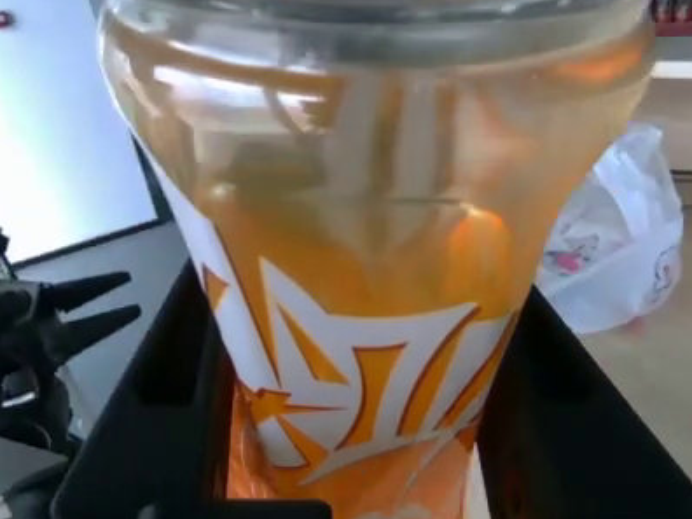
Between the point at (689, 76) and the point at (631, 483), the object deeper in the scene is the point at (689, 76).
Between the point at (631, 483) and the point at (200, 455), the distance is 0.053 m.
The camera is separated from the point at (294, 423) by 0.085 m.
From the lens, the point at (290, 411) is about 0.084 m away.
